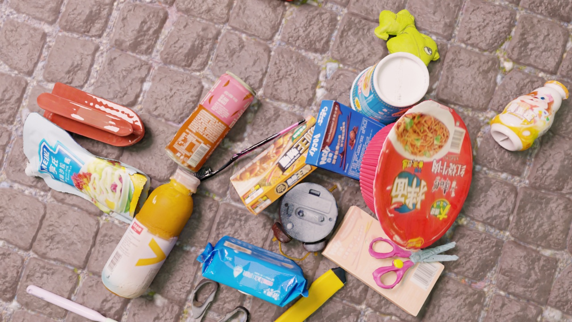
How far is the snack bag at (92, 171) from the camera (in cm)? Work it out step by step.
Opposite edges: (23, 128), (147, 198)
True size parallel to the image plane ~ 20.4 cm
Size in the image = sqrt((147 - 23)**2 + (198 - 128)**2) = 142 px
Focal length ~ 410 px
Distance = focal length * true size / size in the image = 410 * 20.4 / 142 = 58.9 cm
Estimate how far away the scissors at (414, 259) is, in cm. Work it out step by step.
Opposite edges: (371, 256), (457, 256)
True size parallel to the image plane ~ 12.0 cm
Size in the image = 457 - 371 = 86 px
Distance = focal length * true size / size in the image = 410 * 12.0 / 86 = 57.2 cm
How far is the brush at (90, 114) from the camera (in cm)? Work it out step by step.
Opposite edges: (37, 97), (143, 137)
True size parallel to the image plane ~ 16.3 cm
Size in the image = sqrt((143 - 37)**2 + (137 - 97)**2) = 113 px
Distance = focal length * true size / size in the image = 410 * 16.3 / 113 = 59.1 cm
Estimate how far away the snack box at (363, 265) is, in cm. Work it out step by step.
Opposite edges: (337, 228), (430, 292)
True size parallel to the image plane ~ 16.2 cm
Size in the image = sqrt((430 - 337)**2 + (292 - 228)**2) = 113 px
Distance = focal length * true size / size in the image = 410 * 16.2 / 113 = 58.8 cm
